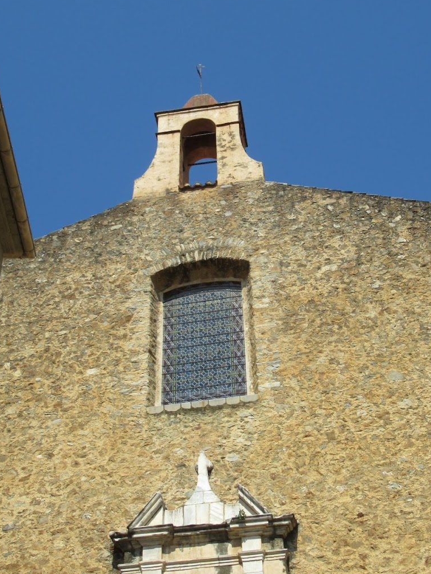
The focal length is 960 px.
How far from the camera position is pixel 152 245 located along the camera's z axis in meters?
12.8

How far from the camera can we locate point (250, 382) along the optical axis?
440 inches

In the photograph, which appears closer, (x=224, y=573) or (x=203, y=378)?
(x=224, y=573)

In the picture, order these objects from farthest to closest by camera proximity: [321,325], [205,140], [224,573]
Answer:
[205,140]
[321,325]
[224,573]

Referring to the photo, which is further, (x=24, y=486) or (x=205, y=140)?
(x=205, y=140)

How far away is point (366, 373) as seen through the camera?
10609 mm

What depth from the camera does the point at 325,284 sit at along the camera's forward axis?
1161 centimetres

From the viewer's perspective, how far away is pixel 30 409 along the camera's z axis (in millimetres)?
11177

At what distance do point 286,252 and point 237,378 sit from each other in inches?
71.4

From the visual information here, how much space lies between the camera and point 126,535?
9533mm

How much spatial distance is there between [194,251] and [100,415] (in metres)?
2.68

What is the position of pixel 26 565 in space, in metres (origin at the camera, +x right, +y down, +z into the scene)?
(-1.89, 2.79, 9.75)

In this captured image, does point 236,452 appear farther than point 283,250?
No

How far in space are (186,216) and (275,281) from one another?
1943 mm

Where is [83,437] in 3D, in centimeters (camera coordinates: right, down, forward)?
(-146, 167, 1075)

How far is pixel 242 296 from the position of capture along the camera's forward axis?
40.1ft

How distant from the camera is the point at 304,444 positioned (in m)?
10.1

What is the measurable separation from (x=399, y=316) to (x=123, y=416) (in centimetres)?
334

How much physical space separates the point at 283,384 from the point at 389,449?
145 cm

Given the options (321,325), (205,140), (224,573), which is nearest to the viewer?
(224,573)

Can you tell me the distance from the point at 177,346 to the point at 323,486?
2.92 m

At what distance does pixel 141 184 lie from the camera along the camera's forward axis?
14.0m

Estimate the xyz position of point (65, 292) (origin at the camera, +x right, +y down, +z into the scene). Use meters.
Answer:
(-1.94, 0.07, 12.45)
